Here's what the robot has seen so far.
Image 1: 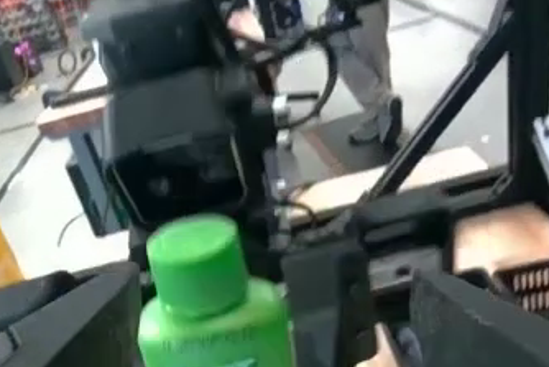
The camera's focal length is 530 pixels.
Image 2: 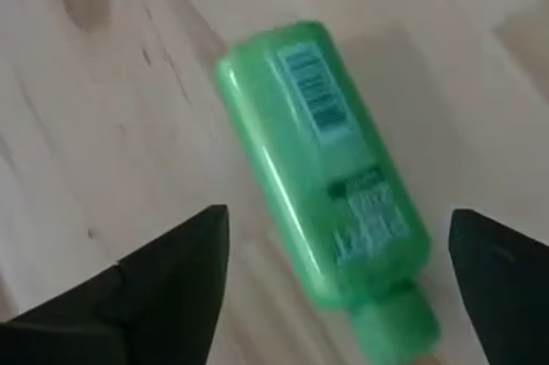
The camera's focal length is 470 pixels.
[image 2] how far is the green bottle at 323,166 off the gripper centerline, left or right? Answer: Around 4 mm to the left.
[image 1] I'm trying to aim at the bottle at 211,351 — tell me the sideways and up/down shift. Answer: Shift it 14 mm to the left and 20 mm down.
